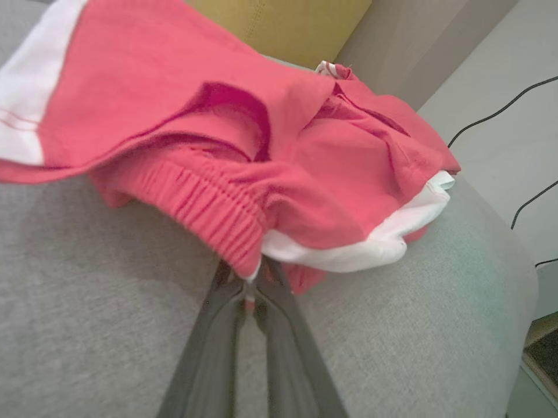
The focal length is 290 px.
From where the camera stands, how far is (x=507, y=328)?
276 millimetres

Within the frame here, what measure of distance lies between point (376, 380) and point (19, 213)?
0.182 m

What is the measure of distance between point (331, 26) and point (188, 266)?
2.175 feet

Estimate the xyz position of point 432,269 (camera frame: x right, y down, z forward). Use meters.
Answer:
(0.129, 0.052, 0.252)

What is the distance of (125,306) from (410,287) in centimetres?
19.4

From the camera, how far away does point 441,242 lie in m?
0.293

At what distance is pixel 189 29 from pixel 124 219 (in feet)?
0.401

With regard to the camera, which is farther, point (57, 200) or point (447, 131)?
point (447, 131)

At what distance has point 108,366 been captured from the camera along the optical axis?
0.278 feet

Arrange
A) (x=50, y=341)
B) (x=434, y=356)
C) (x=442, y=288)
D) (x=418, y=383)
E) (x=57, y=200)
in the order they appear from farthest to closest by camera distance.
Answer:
(x=442, y=288) > (x=434, y=356) > (x=418, y=383) > (x=57, y=200) > (x=50, y=341)

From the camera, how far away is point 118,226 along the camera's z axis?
11.5 centimetres

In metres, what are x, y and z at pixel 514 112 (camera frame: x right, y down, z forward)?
(0.558, -0.230, 0.722)

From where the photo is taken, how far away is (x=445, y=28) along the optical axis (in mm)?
606

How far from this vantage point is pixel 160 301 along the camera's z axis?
10.6 centimetres

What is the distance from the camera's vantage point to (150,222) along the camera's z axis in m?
0.124

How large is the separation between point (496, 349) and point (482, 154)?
0.670 metres

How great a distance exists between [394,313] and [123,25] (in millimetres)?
224

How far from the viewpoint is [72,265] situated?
0.315ft

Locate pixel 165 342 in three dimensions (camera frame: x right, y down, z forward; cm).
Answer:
(-4.2, 5.0, 9.9)

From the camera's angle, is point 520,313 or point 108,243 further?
point 520,313

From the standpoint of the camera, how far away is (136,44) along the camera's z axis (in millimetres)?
128

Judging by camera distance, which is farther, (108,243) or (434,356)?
(434,356)

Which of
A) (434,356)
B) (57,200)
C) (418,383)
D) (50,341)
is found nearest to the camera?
(50,341)
